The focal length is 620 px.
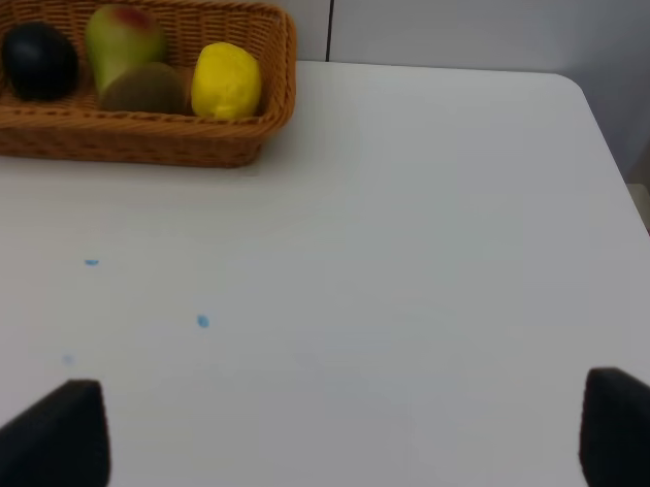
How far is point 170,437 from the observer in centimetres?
38.3

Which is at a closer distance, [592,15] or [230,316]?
[230,316]

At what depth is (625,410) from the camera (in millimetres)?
102

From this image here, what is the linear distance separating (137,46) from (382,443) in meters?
0.391

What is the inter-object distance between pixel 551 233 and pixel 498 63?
0.790ft

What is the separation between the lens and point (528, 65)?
68.2 centimetres

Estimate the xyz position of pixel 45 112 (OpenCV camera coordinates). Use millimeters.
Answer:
(-209, -98, 471)

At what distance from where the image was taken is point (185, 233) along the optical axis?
1.625 ft

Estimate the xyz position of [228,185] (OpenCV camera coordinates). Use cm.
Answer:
(-8.3, -5.0, 53.7)

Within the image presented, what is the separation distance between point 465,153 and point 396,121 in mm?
76

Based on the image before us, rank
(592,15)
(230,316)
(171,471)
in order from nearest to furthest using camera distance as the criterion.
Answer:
(171,471), (230,316), (592,15)

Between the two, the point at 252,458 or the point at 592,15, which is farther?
the point at 592,15

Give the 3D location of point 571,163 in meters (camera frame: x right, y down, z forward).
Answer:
(0.232, -0.075, 0.592)

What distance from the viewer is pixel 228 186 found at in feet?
1.759

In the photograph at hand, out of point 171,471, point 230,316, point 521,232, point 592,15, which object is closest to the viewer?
point 171,471

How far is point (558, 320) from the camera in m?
0.466

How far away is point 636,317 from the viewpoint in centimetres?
47.4

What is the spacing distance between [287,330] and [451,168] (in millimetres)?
235

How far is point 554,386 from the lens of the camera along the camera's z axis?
1.402 feet

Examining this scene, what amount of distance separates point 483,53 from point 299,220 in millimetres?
305

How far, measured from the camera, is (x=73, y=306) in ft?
1.451

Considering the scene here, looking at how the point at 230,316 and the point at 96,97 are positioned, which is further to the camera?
the point at 96,97

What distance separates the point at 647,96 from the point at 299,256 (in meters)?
0.480
